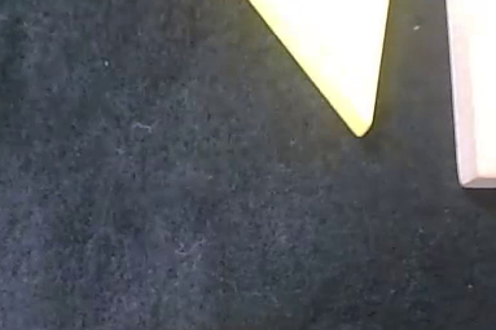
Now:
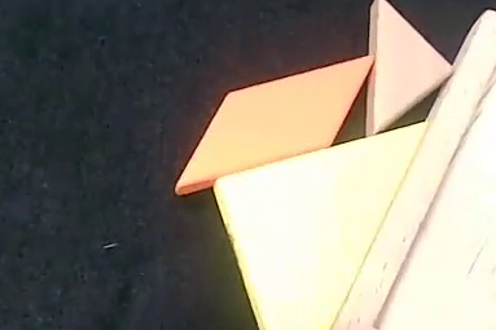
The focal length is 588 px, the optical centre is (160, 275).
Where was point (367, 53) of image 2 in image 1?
out of view
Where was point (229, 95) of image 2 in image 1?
out of view
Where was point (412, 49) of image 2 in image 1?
out of view
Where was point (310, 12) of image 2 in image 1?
out of view
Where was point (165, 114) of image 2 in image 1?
out of view
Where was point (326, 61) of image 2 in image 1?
out of view
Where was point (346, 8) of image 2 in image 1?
out of view
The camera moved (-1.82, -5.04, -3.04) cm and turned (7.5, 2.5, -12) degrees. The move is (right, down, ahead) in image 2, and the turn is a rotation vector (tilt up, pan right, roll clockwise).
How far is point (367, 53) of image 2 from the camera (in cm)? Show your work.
Match in image 1: out of view, so can't triangulate
Estimated depth ≈ 18.9 cm
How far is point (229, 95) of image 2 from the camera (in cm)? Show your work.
Match in image 1: out of view, so can't triangulate
Estimated depth ≈ 18.4 cm
